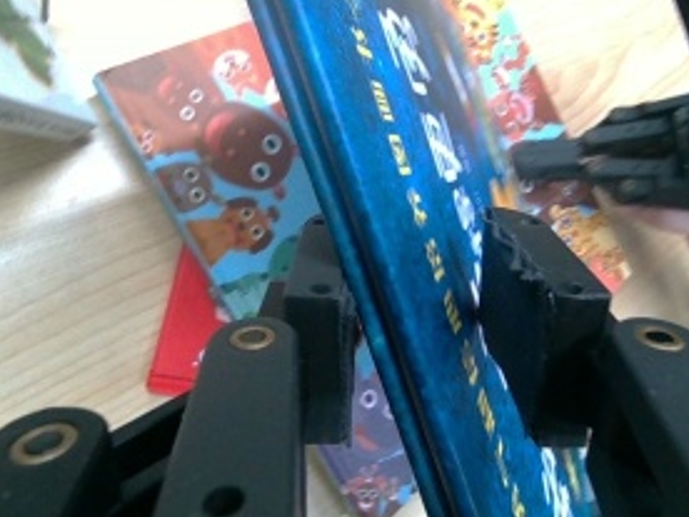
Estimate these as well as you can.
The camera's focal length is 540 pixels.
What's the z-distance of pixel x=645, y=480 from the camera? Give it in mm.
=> about 69 mm
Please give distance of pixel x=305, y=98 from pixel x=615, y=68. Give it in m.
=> about 0.453 m
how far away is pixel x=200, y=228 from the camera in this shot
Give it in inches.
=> about 9.9 in
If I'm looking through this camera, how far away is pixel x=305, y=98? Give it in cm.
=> about 8.0 cm
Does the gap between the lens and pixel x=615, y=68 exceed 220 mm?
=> yes
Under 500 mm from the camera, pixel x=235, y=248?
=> yes
